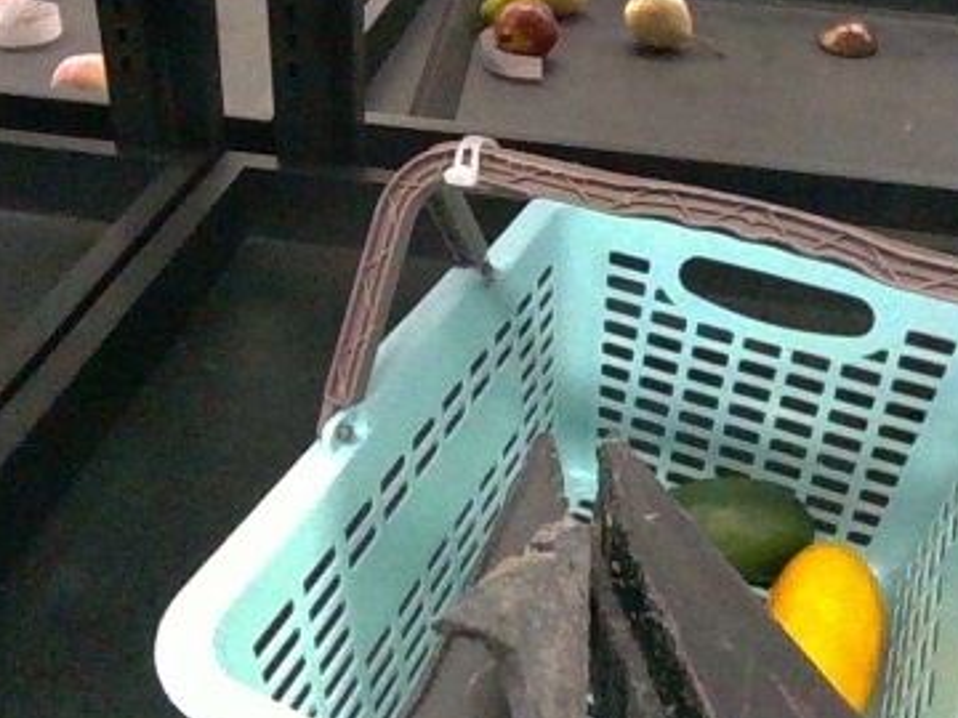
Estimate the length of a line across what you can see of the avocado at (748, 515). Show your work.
Physical size ≈ 5.9 cm
Edges: (713, 480), (790, 557)
Apparent size = √((790 − 713)² + (557 − 480)²) = 109 px
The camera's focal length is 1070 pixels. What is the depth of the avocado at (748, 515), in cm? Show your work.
Depth = focal length × physical size ÷ apparent size = 1070 × 5.9 ÷ 109 = 57.9 cm
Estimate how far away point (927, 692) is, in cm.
47.0
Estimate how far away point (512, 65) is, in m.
1.282
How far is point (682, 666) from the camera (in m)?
0.071
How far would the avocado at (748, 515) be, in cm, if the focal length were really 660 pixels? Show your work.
Depth = focal length × physical size ÷ apparent size = 660 × 5.9 ÷ 109 = 35.7 cm
